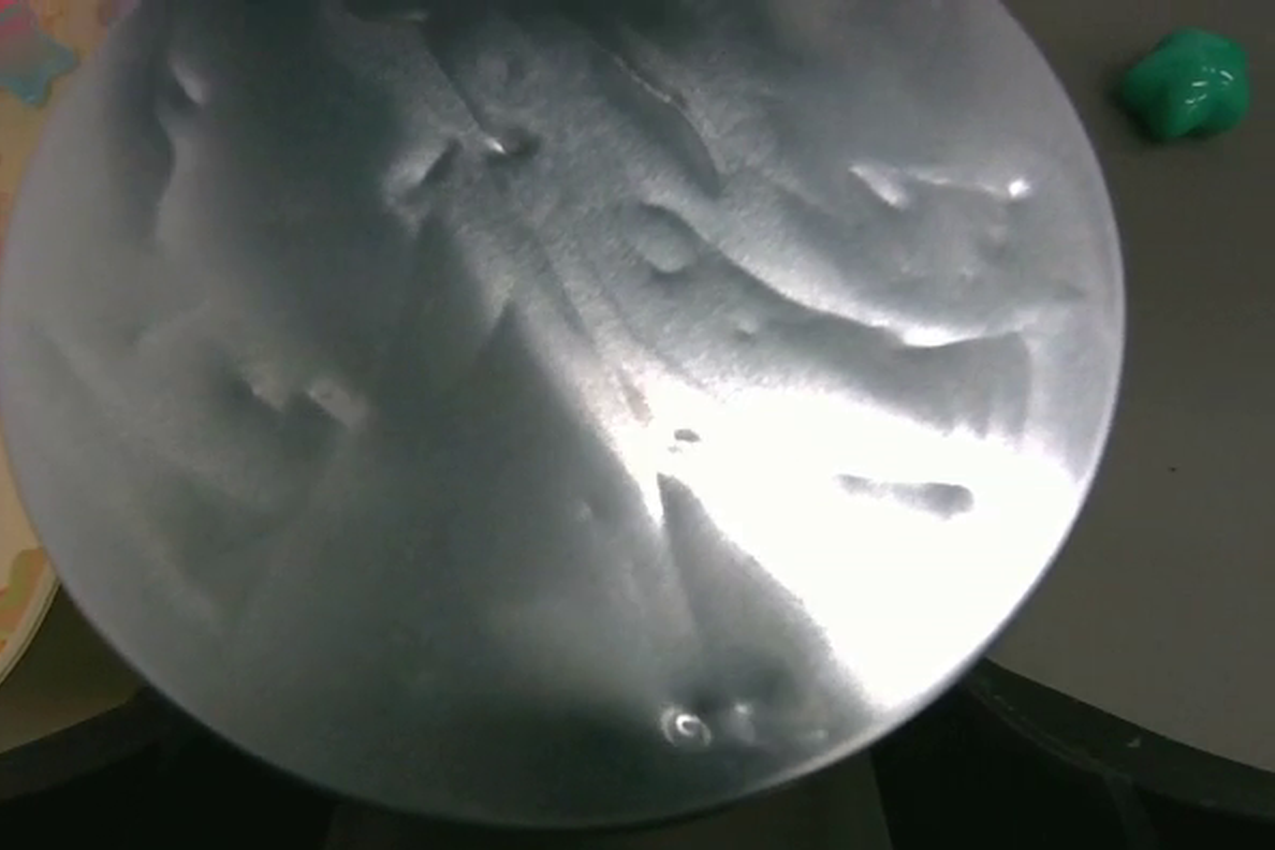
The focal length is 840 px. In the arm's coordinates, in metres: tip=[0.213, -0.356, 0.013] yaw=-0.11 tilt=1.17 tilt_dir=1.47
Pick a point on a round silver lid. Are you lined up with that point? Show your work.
Round silver lid: pixel (552, 408)
Going straight down, the gripper lands at: (604, 624)
Offset right in the picture: about 0.001 m
Offset up in the picture: about 0.000 m
Picture right, in the arm's axes = (cos(yaw), sin(yaw)) = (cos(-0.11), sin(-0.11)) = (0.994, -0.110)
Picture up, in the arm's axes = (-sin(yaw), cos(yaw)) = (0.110, 0.994)
Move = offset right * picture right + offset up * picture up = 0.001 * (0.994, -0.110) + 0.000 * (0.110, 0.994) = (0.001, 0.000) m
New position = tip + move = (0.213, -0.356) + (0.001, 0.000) = (0.214, -0.356) m
Distance to move = sqrt(0.001^2 + 0.000^2) = 0.001 m
Lined up (within 0.02 m)? 0.001 < 0.02, so yes
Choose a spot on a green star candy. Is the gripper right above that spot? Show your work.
Green star candy: pixel (1192, 86)
Going straight down, the gripper lands at: (604, 624)
Offset right in the picture: about 0.121 m
Offset up in the picture: about 0.108 m
Picture right, in the arm's axes = (cos(yaw), sin(yaw)) = (cos(-0.11), sin(-0.11)) = (0.994, -0.110)
Picture up, in the arm's axes = (-sin(yaw), cos(yaw)) = (0.110, 0.994)
Move = offset right * picture right + offset up * picture up = 0.121 * (0.994, -0.110) + 0.108 * (0.110, 0.994) = (0.132, 0.094) m
New position = tip + move = (0.213, -0.356) + (0.132, 0.094) = (0.345, -0.262) m
Distance to move = sqrt(0.132^2 + 0.094^2) = 0.162 m
Lined up (within 0.02 m)? 0.162 >= 0.02, so no
